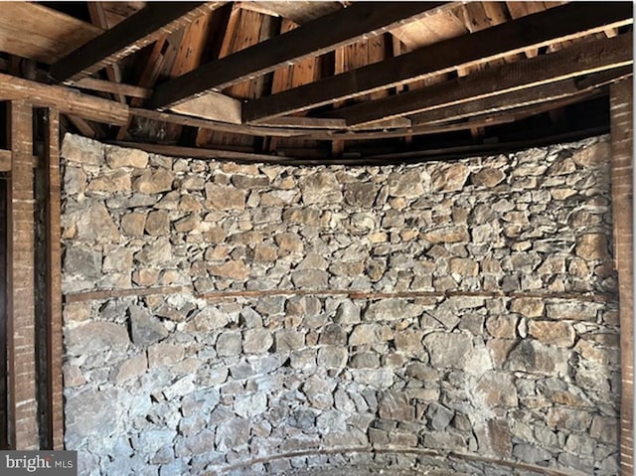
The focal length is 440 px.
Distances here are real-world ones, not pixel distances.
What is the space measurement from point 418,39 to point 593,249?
1.84 metres

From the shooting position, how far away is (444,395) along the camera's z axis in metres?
3.52

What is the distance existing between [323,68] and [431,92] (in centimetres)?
77

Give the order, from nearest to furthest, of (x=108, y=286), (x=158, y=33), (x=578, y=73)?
(x=158, y=33) → (x=578, y=73) → (x=108, y=286)

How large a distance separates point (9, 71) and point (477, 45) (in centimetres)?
256

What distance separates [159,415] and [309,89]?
246 cm

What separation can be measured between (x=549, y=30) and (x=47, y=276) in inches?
117

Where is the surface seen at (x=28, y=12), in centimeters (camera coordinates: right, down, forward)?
(-135, -105, 207)

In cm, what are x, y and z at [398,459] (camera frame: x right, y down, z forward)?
(67, 182, 366)

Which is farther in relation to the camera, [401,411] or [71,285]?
[401,411]

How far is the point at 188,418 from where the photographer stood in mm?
3285

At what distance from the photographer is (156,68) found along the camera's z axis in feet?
8.87

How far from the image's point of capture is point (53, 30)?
220 cm

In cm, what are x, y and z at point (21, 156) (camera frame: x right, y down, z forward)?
(-168, -46, 251)

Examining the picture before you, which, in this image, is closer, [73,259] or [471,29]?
[471,29]

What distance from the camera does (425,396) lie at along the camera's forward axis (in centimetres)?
358

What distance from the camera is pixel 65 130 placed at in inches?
114

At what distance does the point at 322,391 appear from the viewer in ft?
12.1

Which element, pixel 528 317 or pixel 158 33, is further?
pixel 528 317

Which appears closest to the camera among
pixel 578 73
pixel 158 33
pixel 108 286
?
pixel 158 33

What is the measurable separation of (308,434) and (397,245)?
1724mm

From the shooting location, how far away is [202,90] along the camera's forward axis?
254cm

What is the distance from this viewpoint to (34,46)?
91.3 inches
